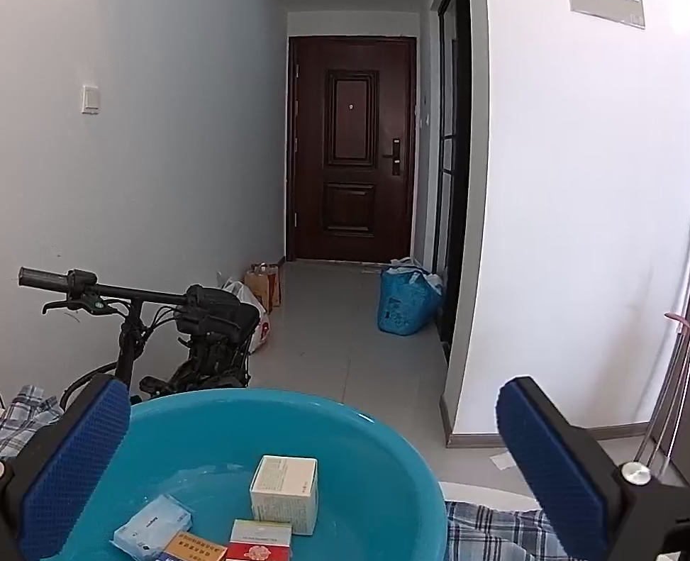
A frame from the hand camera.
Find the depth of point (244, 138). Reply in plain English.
From the viewpoint of this photo, point (244, 138) is 9.0 ft away.
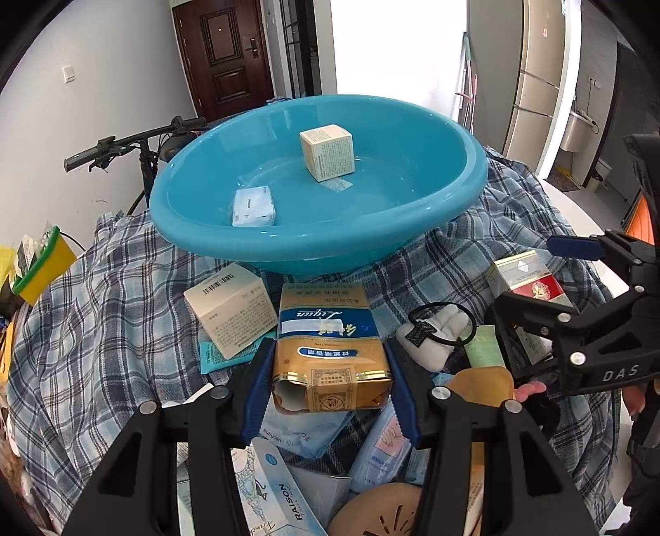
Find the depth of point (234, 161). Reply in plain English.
From the viewpoint of this photo, point (234, 161) is 1.0 ft away.
